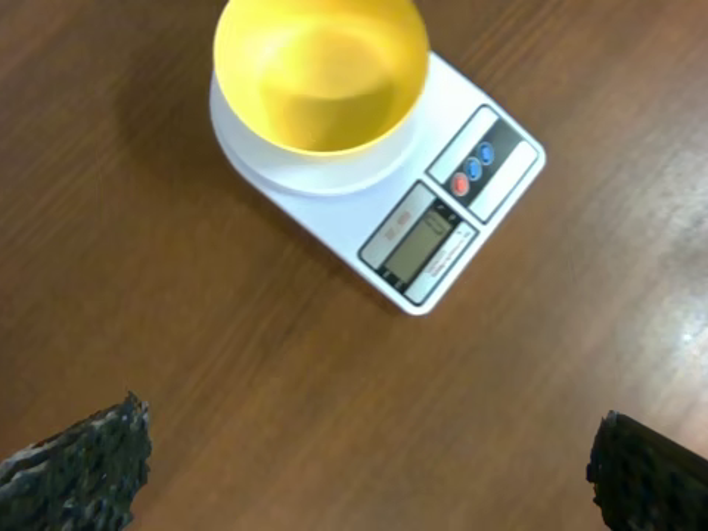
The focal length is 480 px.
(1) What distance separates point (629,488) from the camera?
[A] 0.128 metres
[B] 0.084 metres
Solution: [B] 0.084 metres
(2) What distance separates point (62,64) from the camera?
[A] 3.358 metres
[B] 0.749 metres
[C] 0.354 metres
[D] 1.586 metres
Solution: [C] 0.354 metres
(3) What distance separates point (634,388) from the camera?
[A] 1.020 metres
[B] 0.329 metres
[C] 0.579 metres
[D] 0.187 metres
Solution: [B] 0.329 metres
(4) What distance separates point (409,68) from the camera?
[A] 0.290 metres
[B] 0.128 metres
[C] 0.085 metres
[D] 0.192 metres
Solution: [A] 0.290 metres
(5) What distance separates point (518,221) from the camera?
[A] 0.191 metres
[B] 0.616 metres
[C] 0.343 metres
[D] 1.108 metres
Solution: [C] 0.343 metres
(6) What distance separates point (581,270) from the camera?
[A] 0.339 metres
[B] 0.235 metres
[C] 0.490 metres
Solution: [A] 0.339 metres
